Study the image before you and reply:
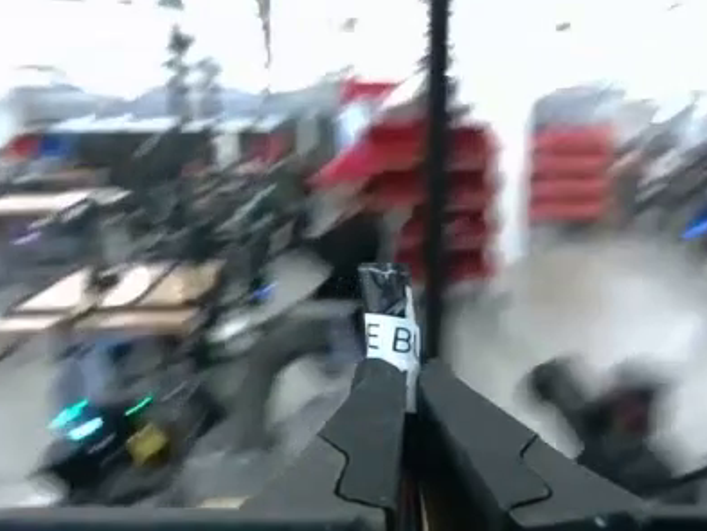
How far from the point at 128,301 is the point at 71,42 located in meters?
2.080

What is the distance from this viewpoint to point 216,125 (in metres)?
3.645

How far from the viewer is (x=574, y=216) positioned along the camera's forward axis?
14.110 feet

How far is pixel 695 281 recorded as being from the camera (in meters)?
4.425

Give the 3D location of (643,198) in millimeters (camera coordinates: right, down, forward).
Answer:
(2115, -485, 4244)

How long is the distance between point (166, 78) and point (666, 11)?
10.266 ft

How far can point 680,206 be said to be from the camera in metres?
4.226

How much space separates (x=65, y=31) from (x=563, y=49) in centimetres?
304.5

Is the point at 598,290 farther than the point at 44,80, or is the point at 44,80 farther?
the point at 598,290

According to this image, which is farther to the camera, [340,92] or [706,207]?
[706,207]

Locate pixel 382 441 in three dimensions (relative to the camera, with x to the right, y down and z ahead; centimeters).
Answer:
(0.4, 2.2, 7.2)

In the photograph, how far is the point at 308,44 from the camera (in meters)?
3.536

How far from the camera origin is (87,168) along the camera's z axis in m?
3.653

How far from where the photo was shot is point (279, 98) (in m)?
3.615

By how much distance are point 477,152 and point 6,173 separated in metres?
2.881

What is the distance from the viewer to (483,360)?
3.447 metres
